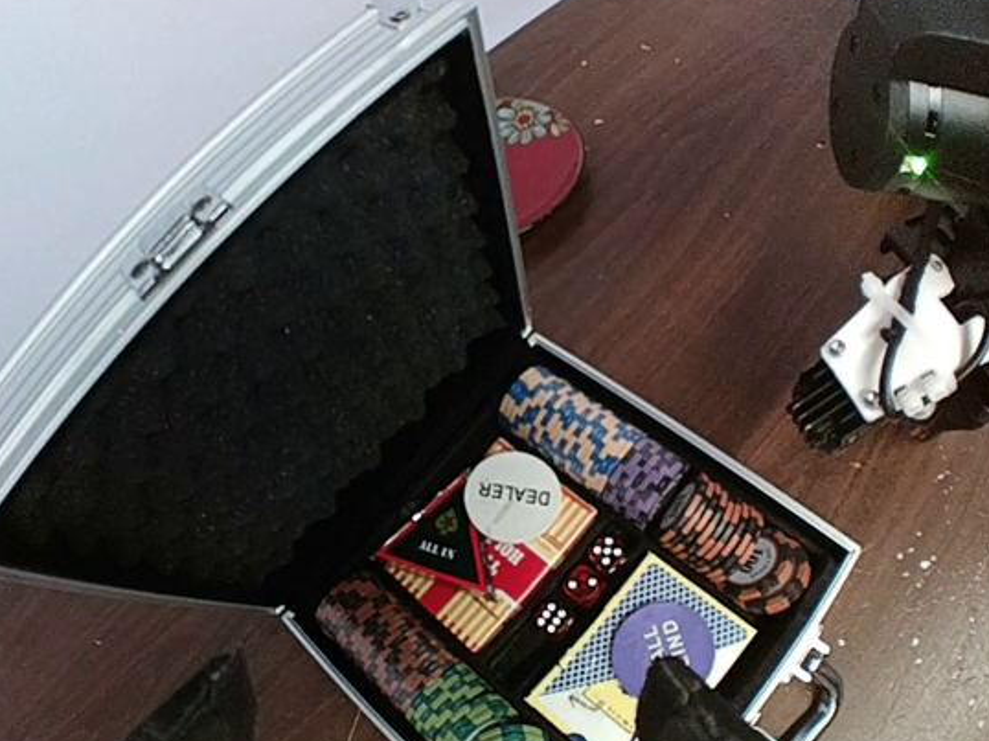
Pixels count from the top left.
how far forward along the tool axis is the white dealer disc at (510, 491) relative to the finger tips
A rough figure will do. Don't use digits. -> Eighteen centimetres.
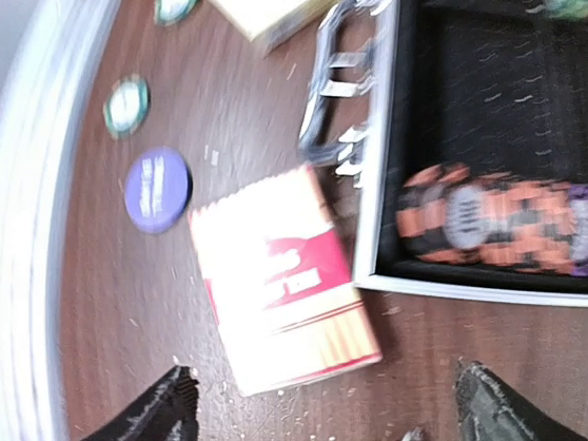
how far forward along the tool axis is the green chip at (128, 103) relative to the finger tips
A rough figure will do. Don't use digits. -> Fifteen centimetres.
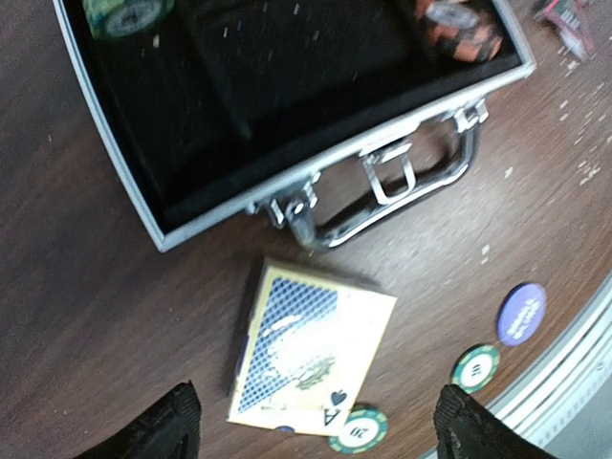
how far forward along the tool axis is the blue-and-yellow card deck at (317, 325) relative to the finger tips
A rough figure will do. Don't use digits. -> Five centimetres.
